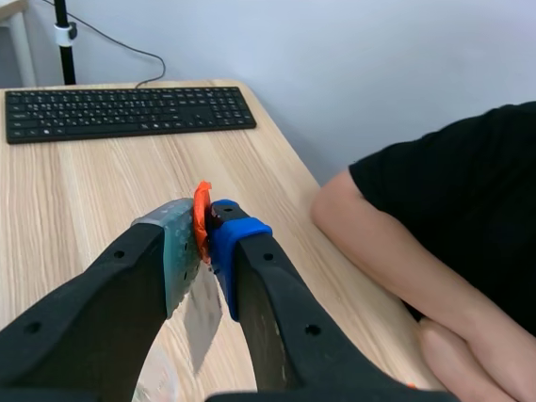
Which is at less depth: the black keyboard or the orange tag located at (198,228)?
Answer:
the orange tag
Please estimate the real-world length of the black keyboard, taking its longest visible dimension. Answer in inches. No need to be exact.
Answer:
16 inches
